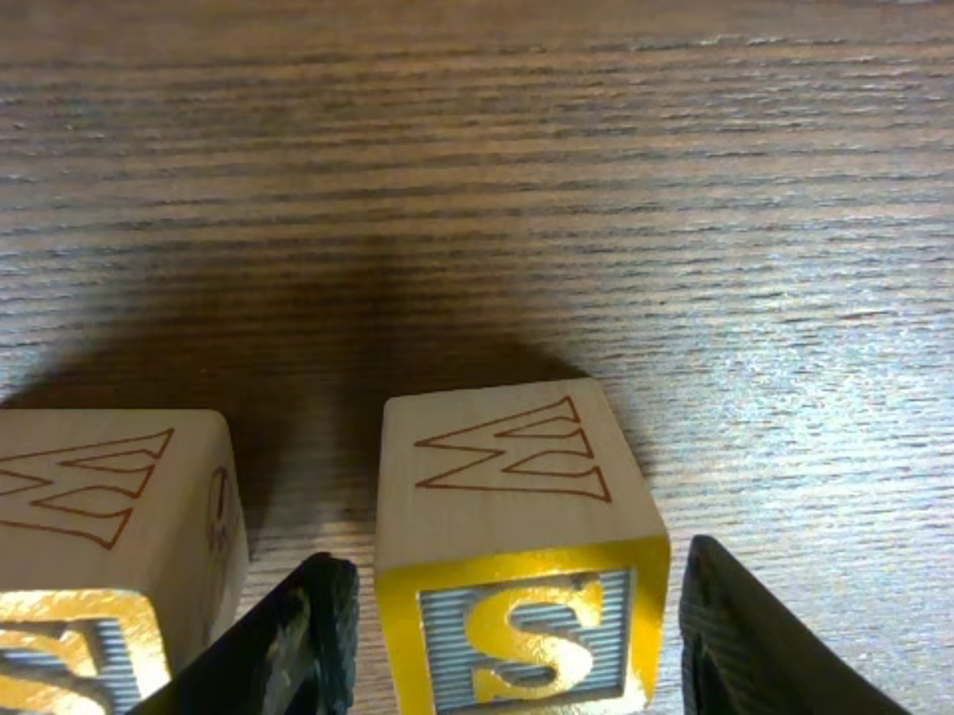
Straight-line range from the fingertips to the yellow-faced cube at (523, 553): 35 mm.
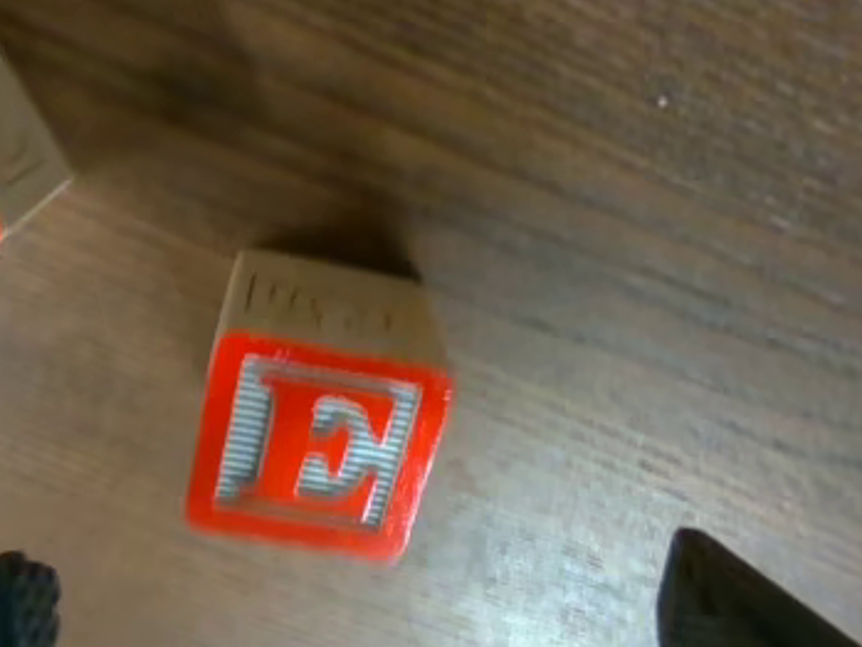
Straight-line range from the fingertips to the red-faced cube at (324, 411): 22 mm.
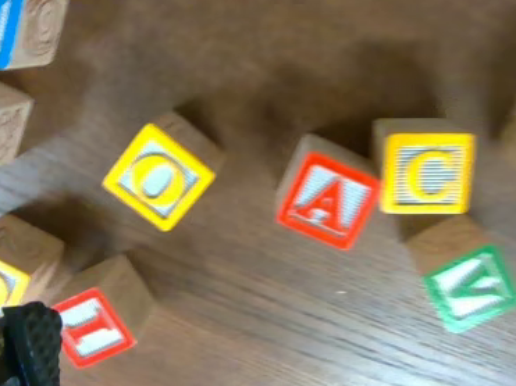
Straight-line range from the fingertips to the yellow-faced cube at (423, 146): 89 mm.
